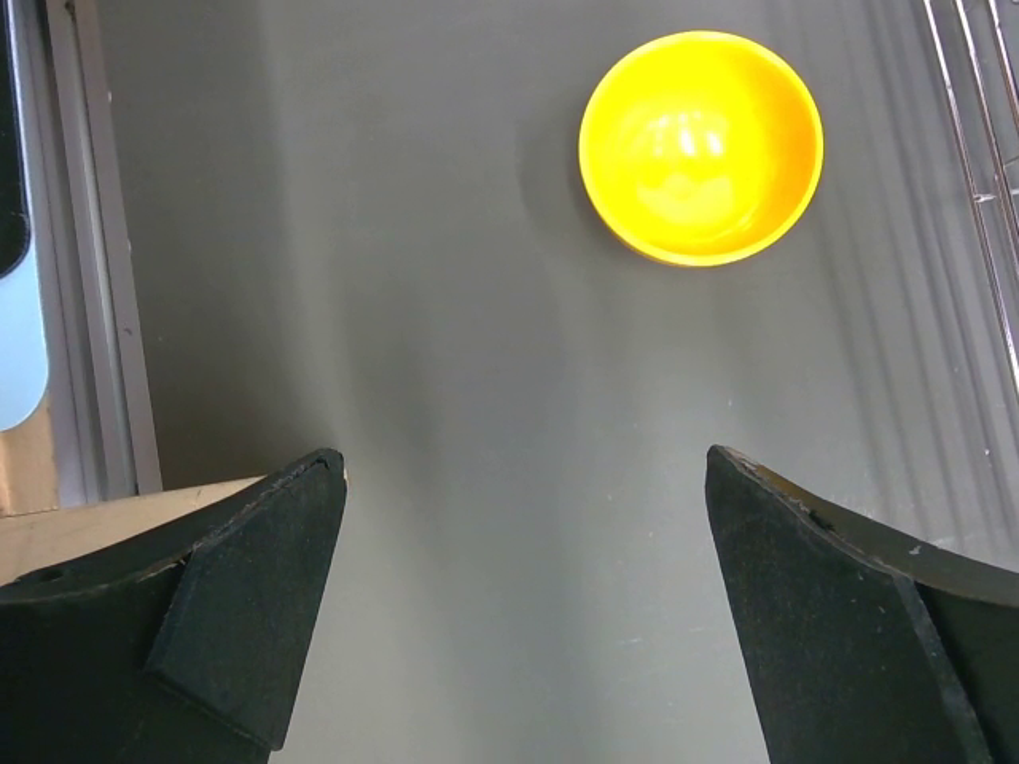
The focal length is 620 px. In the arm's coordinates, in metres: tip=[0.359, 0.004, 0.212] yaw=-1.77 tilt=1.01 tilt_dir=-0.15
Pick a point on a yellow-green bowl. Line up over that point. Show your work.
Yellow-green bowl: pixel (702, 139)
Spot straight below the gripper: (553, 464)
Gap right in the picture ≈ 0.080 m
Gap up in the picture ≈ 0.166 m
Picture right, in the arm's axes = (cos(yaw), sin(yaw)) = (cos(-1.77), sin(-1.77)) = (-0.198, -0.980)
Picture up, in the arm's axes = (-sin(yaw), cos(yaw)) = (0.980, -0.198)
Move = gap right × picture right + gap up × picture up = 0.080 × (-0.198, -0.980) + 0.166 × (0.980, -0.198) = (0.147, -0.111) m
Goal = tip + move = (0.359, 0.004) + (0.147, -0.111) = (0.506, -0.107) m
Length of the move = √(0.147² + (-0.111)²) = 0.184 m
Lined up before the move (within 0.02 m)? 0.184 ≥ 0.02, so no
